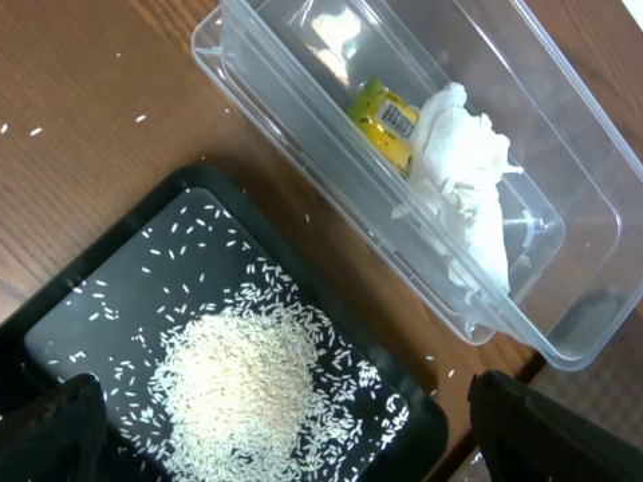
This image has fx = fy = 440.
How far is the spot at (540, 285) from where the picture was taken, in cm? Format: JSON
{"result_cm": 36.7}
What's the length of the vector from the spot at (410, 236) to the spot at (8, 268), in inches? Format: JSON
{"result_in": 10.5}
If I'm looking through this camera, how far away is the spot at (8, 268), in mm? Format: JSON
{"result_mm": 262}
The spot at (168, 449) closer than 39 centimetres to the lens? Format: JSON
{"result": true}
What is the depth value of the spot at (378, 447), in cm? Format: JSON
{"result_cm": 34.7}
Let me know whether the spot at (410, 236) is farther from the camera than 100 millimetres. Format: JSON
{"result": true}
